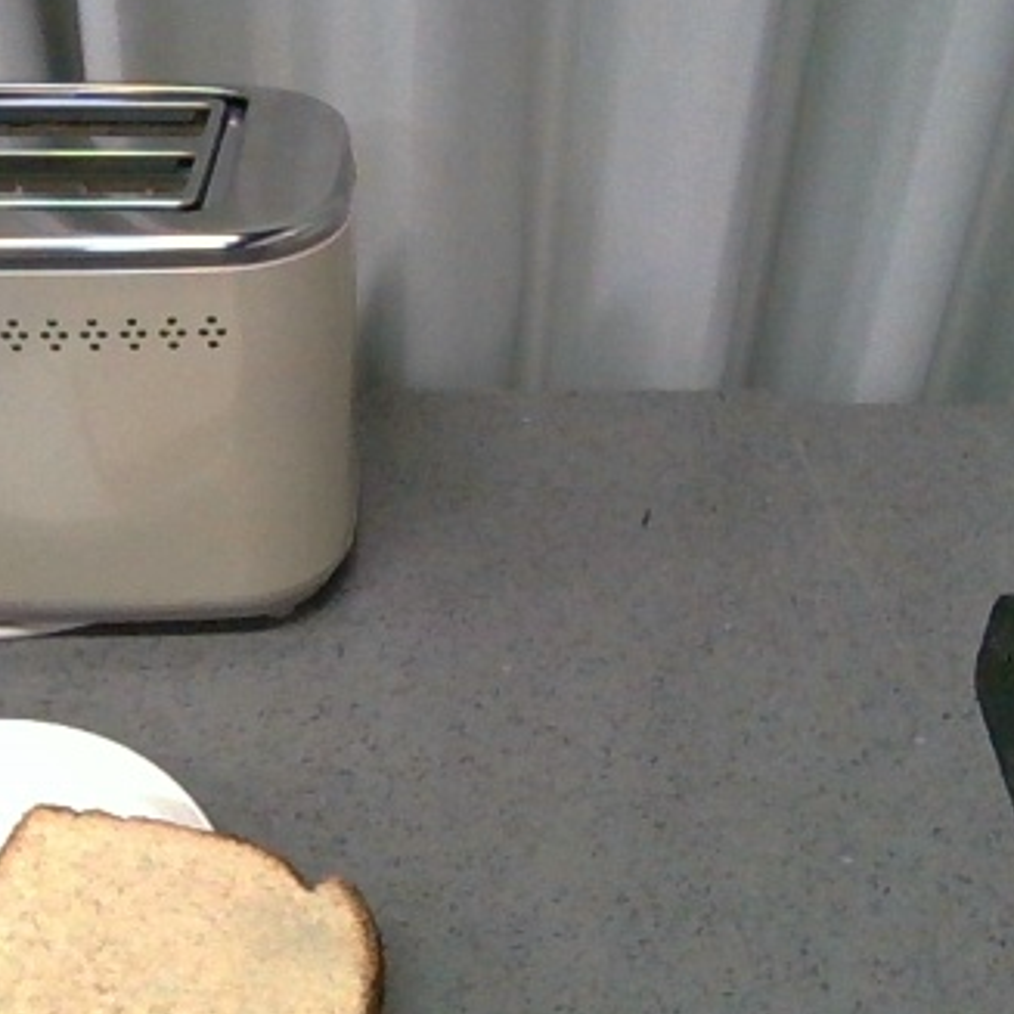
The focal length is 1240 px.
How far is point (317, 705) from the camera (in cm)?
47.2
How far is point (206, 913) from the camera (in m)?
0.364
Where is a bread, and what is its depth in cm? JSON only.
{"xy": [119, 947], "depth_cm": 36.0}
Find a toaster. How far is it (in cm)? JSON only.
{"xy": [23, 336], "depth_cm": 42.1}
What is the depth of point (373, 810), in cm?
43.1
